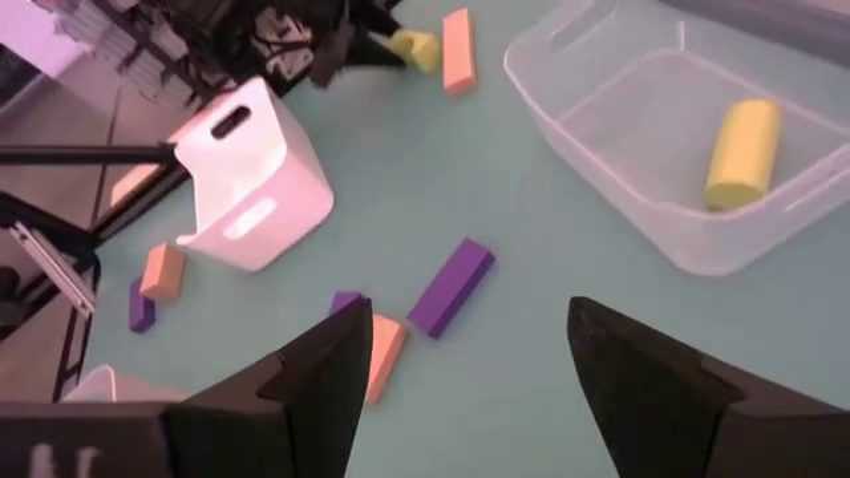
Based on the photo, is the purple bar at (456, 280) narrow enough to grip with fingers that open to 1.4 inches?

Yes

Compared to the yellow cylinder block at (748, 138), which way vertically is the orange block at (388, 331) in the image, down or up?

down

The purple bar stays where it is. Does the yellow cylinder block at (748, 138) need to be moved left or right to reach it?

left

